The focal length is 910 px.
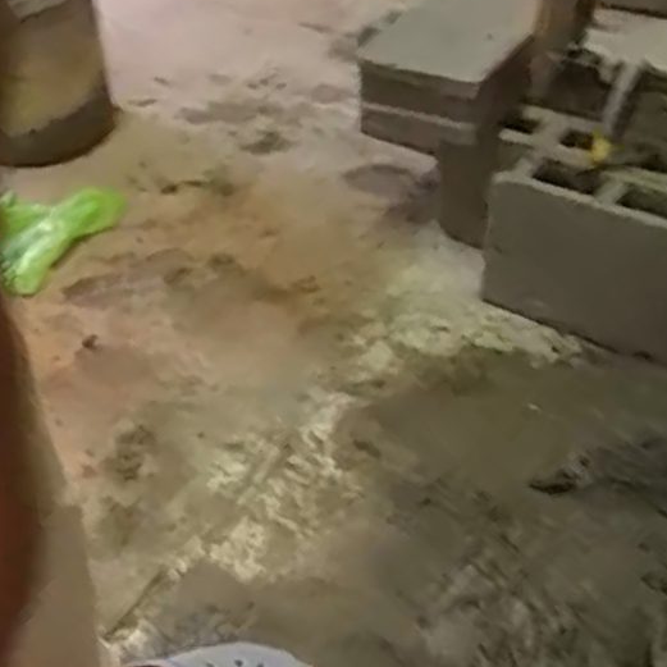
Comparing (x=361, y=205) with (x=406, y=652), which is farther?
(x=361, y=205)

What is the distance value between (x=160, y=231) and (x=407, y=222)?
390 mm

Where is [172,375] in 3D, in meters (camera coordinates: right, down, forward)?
(-0.219, 0.058, 1.234)

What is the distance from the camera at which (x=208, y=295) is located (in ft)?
4.428

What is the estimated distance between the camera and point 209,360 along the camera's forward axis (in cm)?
124.9

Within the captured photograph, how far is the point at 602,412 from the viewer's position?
1100mm

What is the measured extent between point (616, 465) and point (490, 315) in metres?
0.304

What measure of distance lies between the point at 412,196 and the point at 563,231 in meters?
0.385

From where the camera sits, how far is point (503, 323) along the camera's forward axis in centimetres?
126.1

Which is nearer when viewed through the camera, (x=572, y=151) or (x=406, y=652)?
(x=406, y=652)

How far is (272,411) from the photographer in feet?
3.819

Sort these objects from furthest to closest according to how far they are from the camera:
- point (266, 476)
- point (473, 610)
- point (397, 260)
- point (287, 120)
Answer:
point (287, 120), point (397, 260), point (266, 476), point (473, 610)

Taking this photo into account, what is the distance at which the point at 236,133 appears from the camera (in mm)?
1637

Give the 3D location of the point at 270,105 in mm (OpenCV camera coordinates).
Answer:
(-111, -399, 1654)

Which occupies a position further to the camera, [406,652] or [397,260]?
[397,260]

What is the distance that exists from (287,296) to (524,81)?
434 mm

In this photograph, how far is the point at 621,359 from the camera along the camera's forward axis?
119.5cm

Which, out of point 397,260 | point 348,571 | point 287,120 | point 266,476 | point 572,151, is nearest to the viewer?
point 348,571

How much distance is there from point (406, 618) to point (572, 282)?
50.4 centimetres

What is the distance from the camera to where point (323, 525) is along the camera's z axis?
103.2cm

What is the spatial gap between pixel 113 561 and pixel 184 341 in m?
0.370

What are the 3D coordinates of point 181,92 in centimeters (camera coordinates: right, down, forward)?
(-28.6, -44.7, 175.3)

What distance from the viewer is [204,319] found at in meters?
1.316
